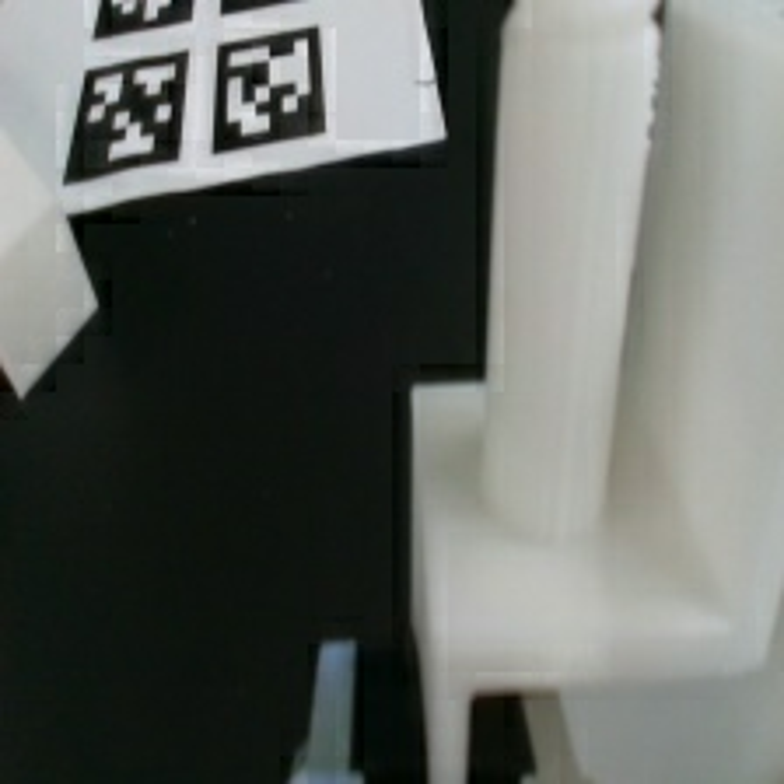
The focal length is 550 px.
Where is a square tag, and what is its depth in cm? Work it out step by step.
Location: (271, 89)
Edges: (220, 98), (320, 80)
Size in the image = sqrt((320 - 220)**2 + (98 - 80)**2) = 102 px
Actual size ~ 4.4 cm
Distance = focal length * actual size / size in the image = 550 * 4.4 / 102 = 23.7 cm
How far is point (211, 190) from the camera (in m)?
0.224
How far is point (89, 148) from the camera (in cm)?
23.7
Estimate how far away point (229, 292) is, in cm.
20.3
